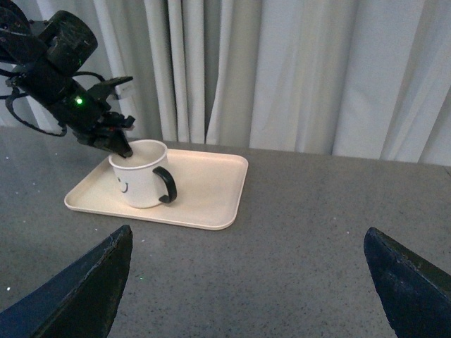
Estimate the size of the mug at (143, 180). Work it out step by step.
Real size: about 12.0 cm
Edges: (135, 141), (149, 206)
Size in the image = sqrt((149 - 135)^2 + (206 - 141)^2) = 66 px
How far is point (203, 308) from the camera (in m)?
0.330
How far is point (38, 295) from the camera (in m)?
0.065
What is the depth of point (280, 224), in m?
0.449
